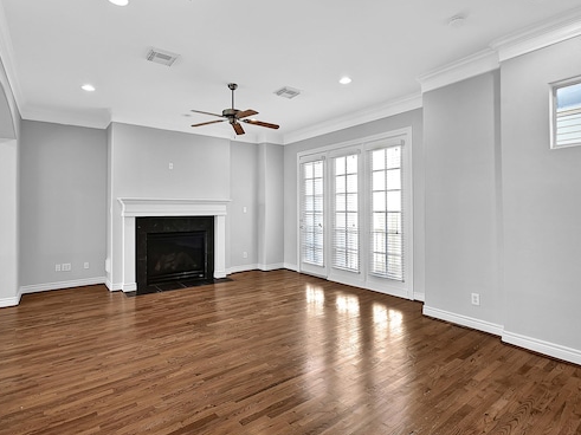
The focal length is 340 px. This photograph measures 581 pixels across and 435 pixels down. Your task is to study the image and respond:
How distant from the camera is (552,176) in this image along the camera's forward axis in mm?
3048

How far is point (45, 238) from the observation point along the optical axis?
5.38m

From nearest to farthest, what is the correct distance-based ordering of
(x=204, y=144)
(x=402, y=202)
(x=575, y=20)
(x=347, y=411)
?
1. (x=347, y=411)
2. (x=575, y=20)
3. (x=402, y=202)
4. (x=204, y=144)

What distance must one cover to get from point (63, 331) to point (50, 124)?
3.47 meters

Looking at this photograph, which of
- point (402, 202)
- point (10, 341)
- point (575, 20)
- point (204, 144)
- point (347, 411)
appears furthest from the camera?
point (204, 144)

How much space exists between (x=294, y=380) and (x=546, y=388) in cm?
184

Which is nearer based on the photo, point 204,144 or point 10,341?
point 10,341

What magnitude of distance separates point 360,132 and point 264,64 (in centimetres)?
247

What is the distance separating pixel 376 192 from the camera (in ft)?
17.7

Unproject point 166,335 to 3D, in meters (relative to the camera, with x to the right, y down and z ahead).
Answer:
(-1.29, 1.22, 3.59)

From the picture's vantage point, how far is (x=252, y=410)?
2.25m

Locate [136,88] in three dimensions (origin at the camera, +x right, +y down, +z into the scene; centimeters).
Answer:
(-198, -167, 437)

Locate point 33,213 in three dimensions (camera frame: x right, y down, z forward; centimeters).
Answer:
(-397, -7, 528)

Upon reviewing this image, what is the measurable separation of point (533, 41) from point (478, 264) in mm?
2185

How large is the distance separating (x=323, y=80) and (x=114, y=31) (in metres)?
2.33

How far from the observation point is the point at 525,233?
10.6 feet

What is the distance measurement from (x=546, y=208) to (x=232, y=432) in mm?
3123

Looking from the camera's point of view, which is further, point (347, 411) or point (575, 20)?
point (575, 20)

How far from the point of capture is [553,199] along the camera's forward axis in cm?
304

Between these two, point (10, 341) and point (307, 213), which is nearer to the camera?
point (10, 341)

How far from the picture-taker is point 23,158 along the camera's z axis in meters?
5.20

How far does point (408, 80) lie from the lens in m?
4.29

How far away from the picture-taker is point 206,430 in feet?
6.72
